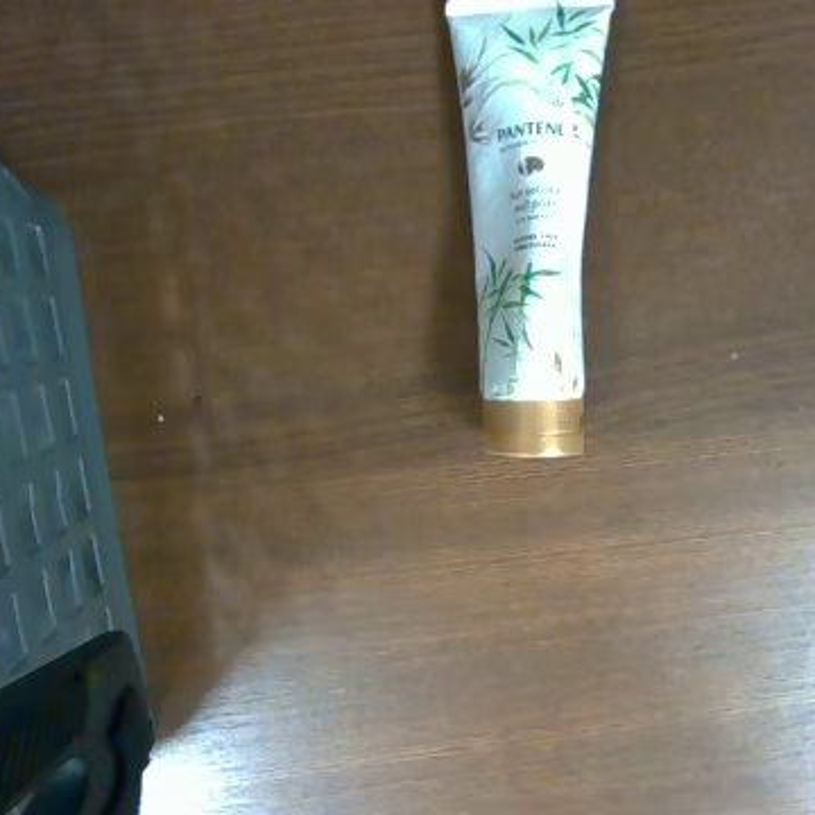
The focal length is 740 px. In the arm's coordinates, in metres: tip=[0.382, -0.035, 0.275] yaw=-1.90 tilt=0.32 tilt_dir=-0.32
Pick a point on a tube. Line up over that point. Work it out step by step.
Tube: at (526, 41)
Going straight down, the gripper lands at: (511, 412)
Offset right in the image ≈ 0.004 m
Offset up in the image ≈ 0.166 m
Image right, in the arm's axes = (cos(yaw), sin(yaw)) = (cos(-1.90), sin(-1.90)) = (-0.323, -0.946)
Image up, in the arm's axes = (-sin(yaw), cos(yaw)) = (0.946, -0.323)
Move = offset right × image right + offset up × image up = 0.004 × (-0.323, -0.946) + 0.166 × (0.946, -0.323) = (0.156, -0.057) m
Target = tip + move = (0.382, -0.035) + (0.156, -0.057) = (0.538, -0.092) m
Length of the move = √(0.156² + (-0.057)²) = 0.166 m
Lined up to begin with (within 0.02 m)? 0.166 ≥ 0.02, so no
